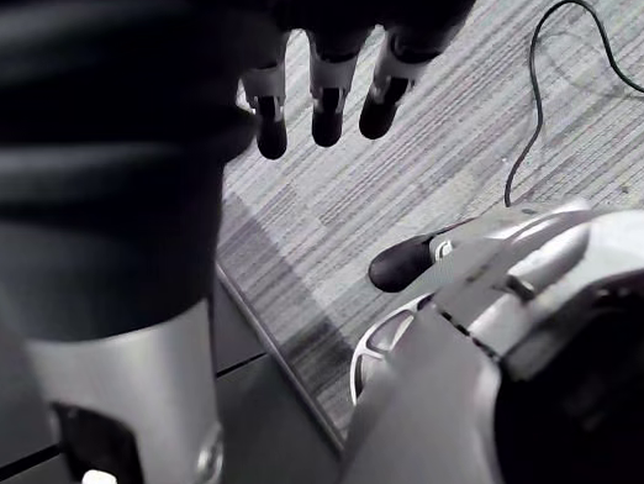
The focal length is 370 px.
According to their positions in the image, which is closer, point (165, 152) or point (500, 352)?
point (165, 152)

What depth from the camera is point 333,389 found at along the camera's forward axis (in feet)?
2.034

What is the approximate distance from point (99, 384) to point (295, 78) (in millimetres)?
689

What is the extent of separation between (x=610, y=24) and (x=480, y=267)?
0.618 metres

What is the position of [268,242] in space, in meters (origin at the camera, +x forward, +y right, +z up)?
(0.668, -0.097, 0.000)

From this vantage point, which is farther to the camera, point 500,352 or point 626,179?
point 626,179

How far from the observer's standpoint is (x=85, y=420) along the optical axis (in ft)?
0.247

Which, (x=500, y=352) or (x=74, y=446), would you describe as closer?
(x=74, y=446)

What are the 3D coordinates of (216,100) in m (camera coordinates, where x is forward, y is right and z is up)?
(0.064, -0.019, 0.025)

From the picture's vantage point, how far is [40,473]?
0.502 feet

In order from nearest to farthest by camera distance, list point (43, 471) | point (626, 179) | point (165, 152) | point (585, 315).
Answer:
point (165, 152)
point (585, 315)
point (43, 471)
point (626, 179)

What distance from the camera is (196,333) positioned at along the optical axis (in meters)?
0.084

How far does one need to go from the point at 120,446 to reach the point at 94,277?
0.136 feet

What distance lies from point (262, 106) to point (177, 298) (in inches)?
4.81

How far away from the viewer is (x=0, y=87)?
0.046 m

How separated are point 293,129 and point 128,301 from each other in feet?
2.104

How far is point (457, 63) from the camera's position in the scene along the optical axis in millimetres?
614

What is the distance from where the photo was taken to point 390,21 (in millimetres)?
98

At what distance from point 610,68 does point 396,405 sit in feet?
2.153

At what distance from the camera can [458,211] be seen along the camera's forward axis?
59.9 cm

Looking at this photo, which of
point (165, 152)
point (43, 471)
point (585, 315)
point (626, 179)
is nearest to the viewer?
point (165, 152)

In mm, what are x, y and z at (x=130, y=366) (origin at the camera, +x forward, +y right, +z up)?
(74, -39, -25)

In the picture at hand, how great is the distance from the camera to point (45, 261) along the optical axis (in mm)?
61
